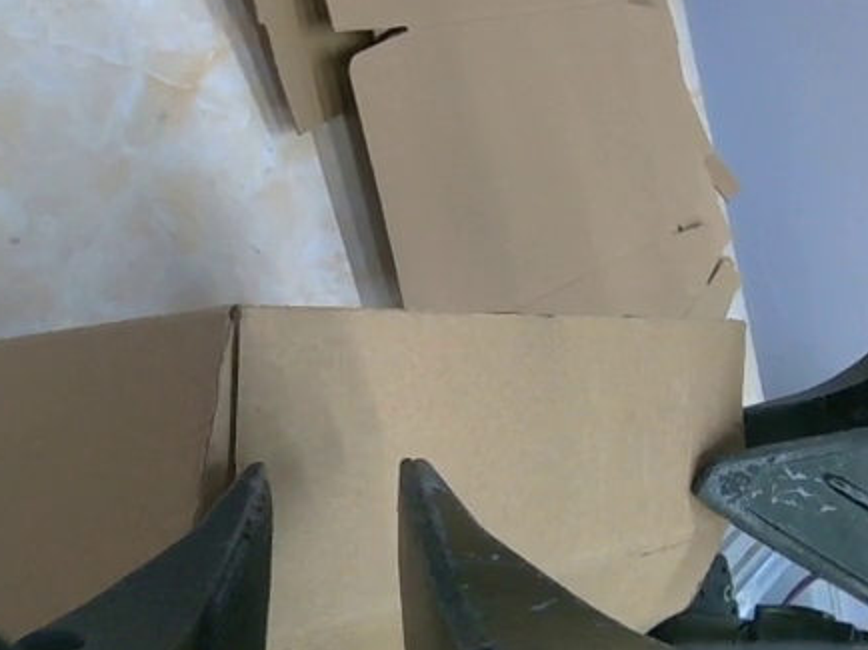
Does the ray from the fingers go within 0.051 m of the box seen at [67, 439]?
Answer: no
the depth at the box seen at [67, 439]? (in m)
Answer: 0.202 m
